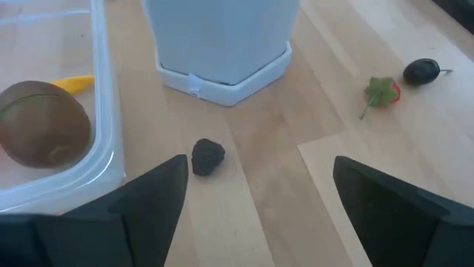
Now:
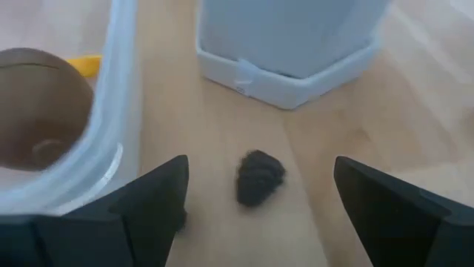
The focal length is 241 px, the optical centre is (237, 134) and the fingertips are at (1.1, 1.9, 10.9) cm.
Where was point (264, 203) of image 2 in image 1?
[213, 173]
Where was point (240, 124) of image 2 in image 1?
[194, 120]
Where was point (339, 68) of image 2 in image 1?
[261, 74]
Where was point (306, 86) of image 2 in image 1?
[239, 89]
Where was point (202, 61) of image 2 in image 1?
[163, 76]
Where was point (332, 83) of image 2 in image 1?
[260, 84]
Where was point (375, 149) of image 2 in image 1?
[289, 128]
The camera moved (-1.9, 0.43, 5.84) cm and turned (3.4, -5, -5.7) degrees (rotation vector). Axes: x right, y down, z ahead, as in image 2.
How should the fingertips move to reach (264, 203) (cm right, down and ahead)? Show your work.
Same point in image 1: (213, 173)
Lens distortion: small
Without the rotation = (213, 173) rotated by (-3.4, 5, 5.7) degrees = (229, 186)
Shift in x = 229 - 264 = -35 px
Pixels from centre = 229 - 237 = -8 px
Depth = (focal length · move right - pixels from centre · move ahead) / shift = (241 · (-1.9) - (-8) · 5.84) / (-35) = (-457.9 - (-46.72)) / (-35) = -411.18 / (-35) = 11.7 cm
Right of the camera = (x - centre x) · depth / focal length = (264 - 237) · 11.7 / 241 = 1.3 cm
Down from the camera = (y - centre y) · depth / focal length = (203 - 134) · 11.7 / 241 = 3.3 cm
Offset = (right, down, depth) - fingertips = (1.3, 3.3, 11.7) - (1.1, 1.9, 10.9) = (0.2, 1.4, 0.8) cm
Between the fingers? maybe
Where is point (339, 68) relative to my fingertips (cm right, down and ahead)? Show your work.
Same point in image 1: (261, 74)
Lens distortion: small
Without the rotation = (261, 74) rotated by (-3.4, 5, 5.7) degrees = (287, 92)
Shift in x = 287 - 339 = -52 px
Pixels from centre = 287 - 237 = 50 px
Depth = (focal length · move right - pixels from centre · move ahead) / shift = (241 · (-1.9) - 50 · 5.84) / (-52) = (-457.9 - 292) / (-52) = -749.9 / (-52) = 14.4 cm
Right of the camera = (x - centre x) · depth / focal length = (339 - 237) · 14.4 / 241 = 6.1 cm
Down from the camera = (y - centre y) · depth / focal length = (68 - 134) · 14.4 / 241 = -3.9 cm
Offset = (right, down, depth) - fingertips = (6.1, -3.9, 14.4) - (1.1, 1.9, 10.9) = (5.0, -5.8, 3.5) cm
Between the fingers? no
